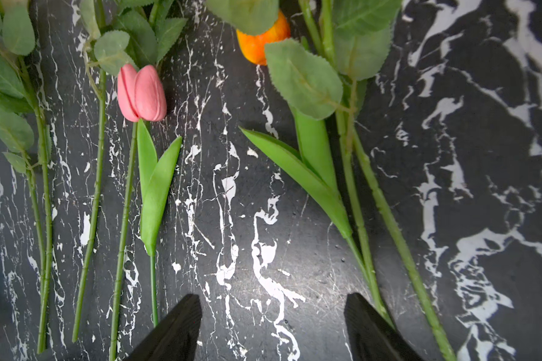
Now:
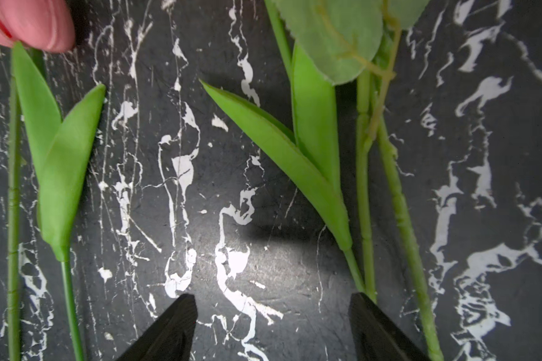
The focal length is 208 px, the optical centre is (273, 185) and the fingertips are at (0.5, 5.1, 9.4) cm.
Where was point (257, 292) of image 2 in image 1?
[284, 279]
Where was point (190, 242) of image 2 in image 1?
[234, 240]
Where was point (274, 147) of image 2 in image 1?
[288, 165]
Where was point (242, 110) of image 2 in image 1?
[265, 142]
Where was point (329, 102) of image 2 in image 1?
[321, 130]
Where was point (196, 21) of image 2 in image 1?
[236, 91]
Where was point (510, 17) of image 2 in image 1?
[451, 56]
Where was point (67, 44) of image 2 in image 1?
[163, 115]
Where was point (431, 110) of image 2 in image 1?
[403, 126]
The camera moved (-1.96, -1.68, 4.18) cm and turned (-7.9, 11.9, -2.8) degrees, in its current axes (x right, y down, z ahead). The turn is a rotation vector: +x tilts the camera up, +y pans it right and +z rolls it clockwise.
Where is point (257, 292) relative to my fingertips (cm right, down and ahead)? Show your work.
Match in image 1: (284, 279)
Lens distortion: small
With the camera's turn undone = (284, 279) rotated by (7.9, -11.9, 2.8) degrees = (237, 247)
Disparity in y = 247 − 292 = -45 px
Pixels from centre = 247 − 185 = 62 px
Depth = (focal length × move down − pixels from centre × move ahead) ÷ disparity = (208 × (-1.68) − 62 × 4.18) ÷ (-45) = (-349.44 − 259.16) ÷ (-45) = -608.6 ÷ (-45) = 13.5 cm
Right of the camera ≈ -1.0 cm
Down from the camera ≈ 6.5 cm
From the fingertips = (right, down, depth) − fingertips = (-1.0, 6.5, 13.5) − (0.5, 5.1, 9.4) = (-1.5, 1.4, 4.1) cm
Between the fingers? no
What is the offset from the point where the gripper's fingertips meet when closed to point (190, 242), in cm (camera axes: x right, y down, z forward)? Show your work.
Match in image 1: (234, 240)
Lens distortion: small
With the camera's turn undone = (234, 240) rotated by (7.9, -11.9, 2.8) degrees = (186, 210)
Disparity in y = 210 − 242 = -32 px
Pixels from centre = 210 − 185 = 25 px
Depth = (focal length × move down − pixels from centre × move ahead) ÷ disparity = (208 × (-1.68) − 25 × 4.18) ÷ (-32) = (-349.44 − 104.5) ÷ (-32) = -453.94 ÷ (-32) = 14.2 cm
Right of the camera ≈ -5.7 cm
Down from the camera ≈ 3.7 cm
From the fingertips = (right, down, depth) − fingertips = (-5.7, 3.7, 14.2) − (0.5, 5.1, 9.4) = (-6.2, -1.4, 4.8) cm
Between the fingers? no
